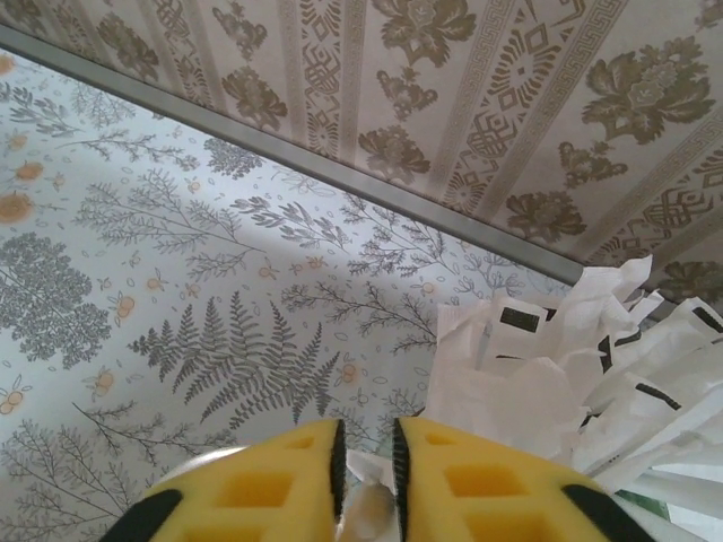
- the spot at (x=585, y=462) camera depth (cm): 10.8
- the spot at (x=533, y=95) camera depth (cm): 28.6
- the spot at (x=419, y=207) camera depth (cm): 41.2
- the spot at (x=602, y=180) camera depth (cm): 32.0
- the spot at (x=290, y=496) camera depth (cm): 6.1
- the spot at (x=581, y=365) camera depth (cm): 11.2
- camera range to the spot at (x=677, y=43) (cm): 22.6
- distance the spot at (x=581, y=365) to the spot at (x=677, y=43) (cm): 21.1
